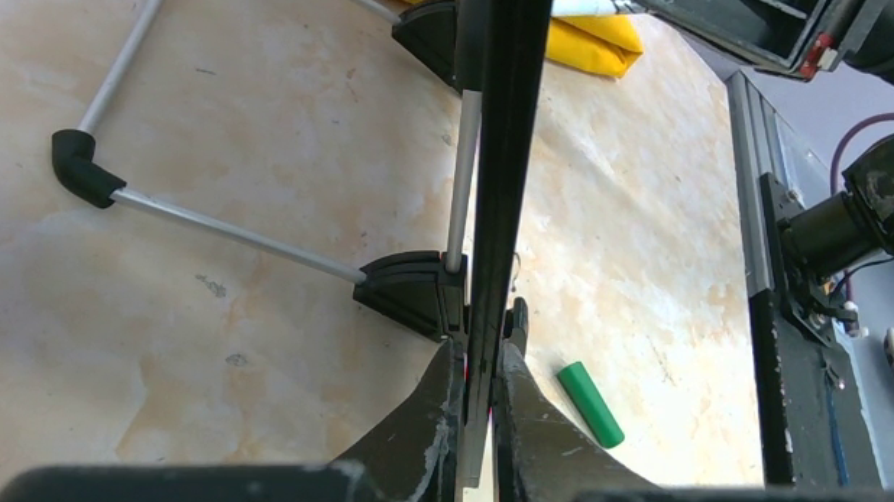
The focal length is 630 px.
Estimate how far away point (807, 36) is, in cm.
29.0
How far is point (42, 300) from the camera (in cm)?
16.2
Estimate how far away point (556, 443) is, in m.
0.087
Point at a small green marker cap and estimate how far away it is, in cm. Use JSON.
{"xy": [573, 378], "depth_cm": 28.1}
